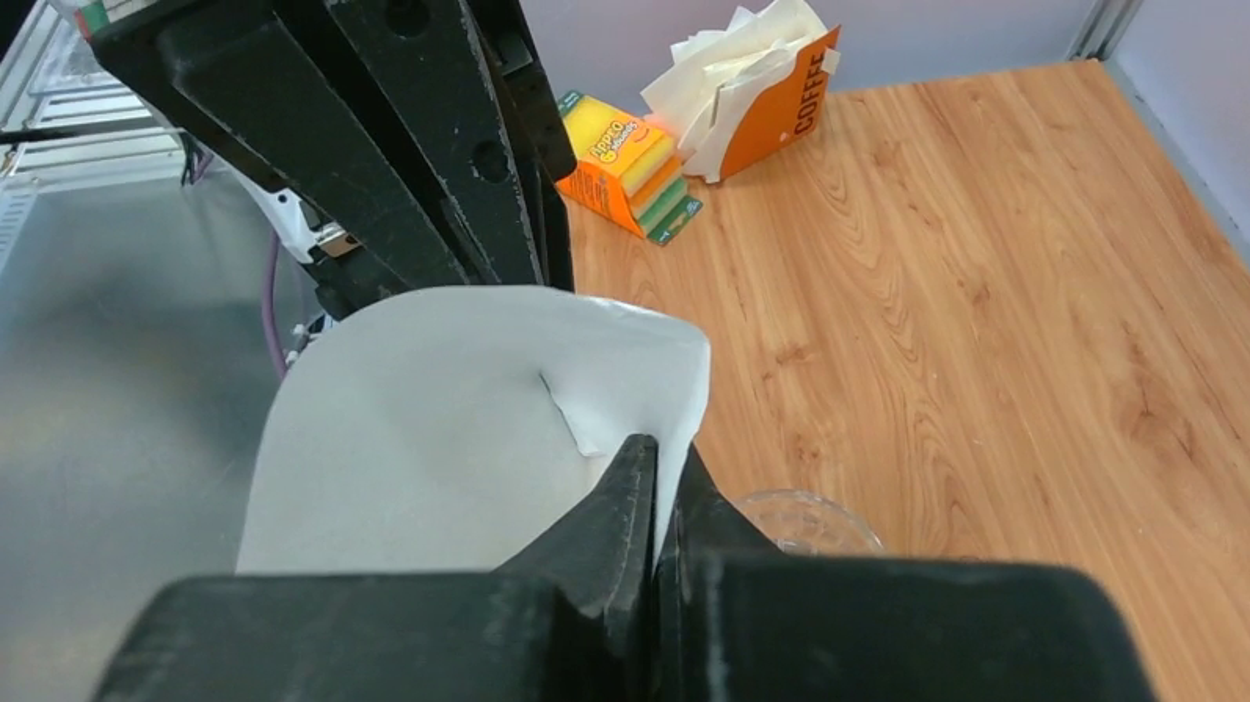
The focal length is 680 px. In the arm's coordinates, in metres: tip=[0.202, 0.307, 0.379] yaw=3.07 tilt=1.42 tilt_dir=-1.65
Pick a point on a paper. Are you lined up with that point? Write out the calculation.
Paper: pixel (458, 406)
Spot straight below the gripper: (660, 673)
Gap right in the picture ~ -0.041 m
Gap up in the picture ~ 0.013 m
Picture right, in the arm's axes = (cos(yaw), sin(yaw)) = (cos(3.07), sin(3.07)) = (-0.997, 0.072)
Picture up, in the arm's axes = (-sin(yaw), cos(yaw)) = (-0.072, -0.997)
Move = gap right * picture right + gap up * picture up = -0.041 * (-0.997, 0.072) + 0.013 * (-0.072, -0.997) = (0.040, -0.016) m
Target = tip + move = (0.202, 0.307) + (0.040, -0.016) = (0.242, 0.291) m
Distance to move = sqrt(0.040**2 + (-0.016)**2) = 0.043 m
Lined up (within 0.02 m)? 0.043 >= 0.02, so no
